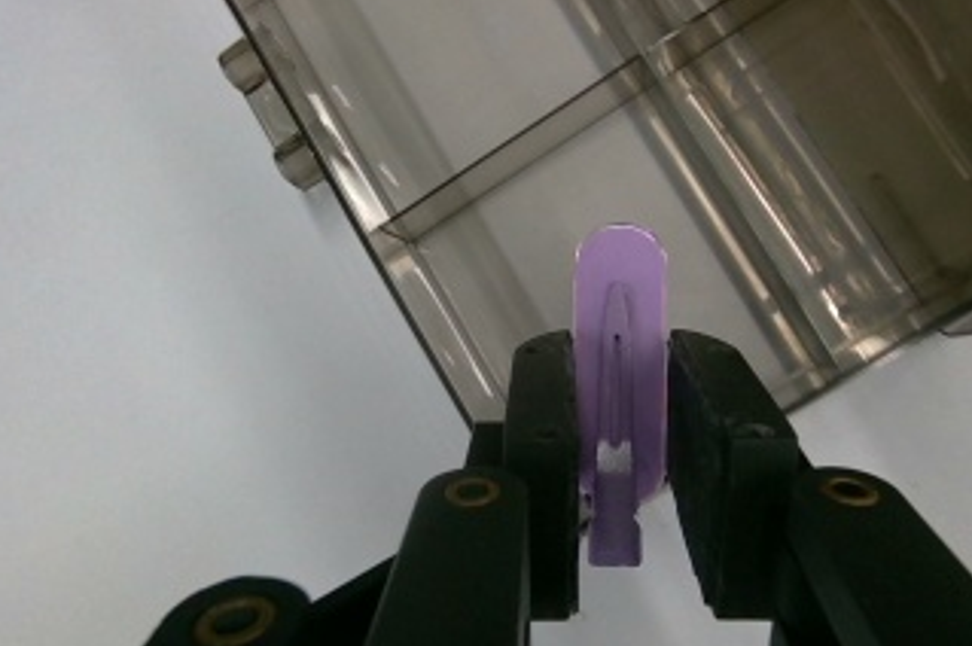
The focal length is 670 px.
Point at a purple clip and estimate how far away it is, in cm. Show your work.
Location: (623, 315)
Edges: (621, 227), (621, 565)
Span in the image = 565 − 227 = 338 px
Real span ≈ 4.5 cm
Depth = focal length × real span / span in the image = 670 × 4.5 / 338 = 8.9 cm
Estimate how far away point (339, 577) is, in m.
0.156
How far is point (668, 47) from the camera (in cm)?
14.7
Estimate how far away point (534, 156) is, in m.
0.151
